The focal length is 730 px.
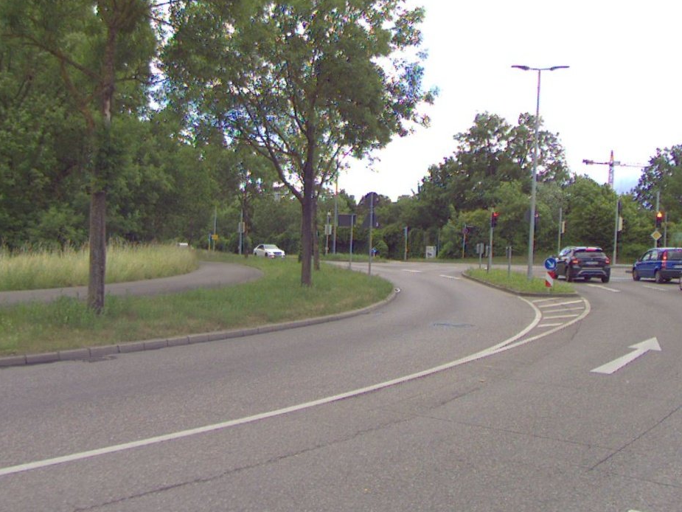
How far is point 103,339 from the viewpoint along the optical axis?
10.1 metres

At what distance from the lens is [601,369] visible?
32.4 feet

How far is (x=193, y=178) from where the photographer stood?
44.5 metres

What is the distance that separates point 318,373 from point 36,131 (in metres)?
33.6

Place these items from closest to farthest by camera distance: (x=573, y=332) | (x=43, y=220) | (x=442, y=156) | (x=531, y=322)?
(x=573, y=332) → (x=531, y=322) → (x=43, y=220) → (x=442, y=156)

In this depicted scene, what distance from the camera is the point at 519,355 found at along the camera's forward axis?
35.1ft

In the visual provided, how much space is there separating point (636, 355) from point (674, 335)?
3014 mm

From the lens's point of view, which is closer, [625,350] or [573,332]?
[625,350]

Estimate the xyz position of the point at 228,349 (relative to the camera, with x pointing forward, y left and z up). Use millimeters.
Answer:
(10446, 1641, -1307)

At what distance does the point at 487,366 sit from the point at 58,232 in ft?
114

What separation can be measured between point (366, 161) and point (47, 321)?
24927 millimetres

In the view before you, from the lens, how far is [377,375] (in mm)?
8789

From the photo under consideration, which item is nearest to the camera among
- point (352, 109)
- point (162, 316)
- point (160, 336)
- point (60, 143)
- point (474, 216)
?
point (160, 336)

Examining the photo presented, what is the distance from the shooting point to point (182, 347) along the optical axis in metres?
10.3

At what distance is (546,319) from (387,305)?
4.76 meters

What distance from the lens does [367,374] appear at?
8810 millimetres

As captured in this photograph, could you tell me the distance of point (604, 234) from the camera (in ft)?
207

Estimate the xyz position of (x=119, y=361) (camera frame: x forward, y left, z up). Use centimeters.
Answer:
(902, 285, -130)

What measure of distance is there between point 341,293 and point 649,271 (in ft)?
65.0

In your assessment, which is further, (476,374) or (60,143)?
(60,143)

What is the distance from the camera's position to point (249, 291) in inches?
703

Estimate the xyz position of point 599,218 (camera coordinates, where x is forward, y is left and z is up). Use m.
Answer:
(63.52, -20.97, 2.99)

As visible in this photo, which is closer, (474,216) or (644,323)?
(644,323)
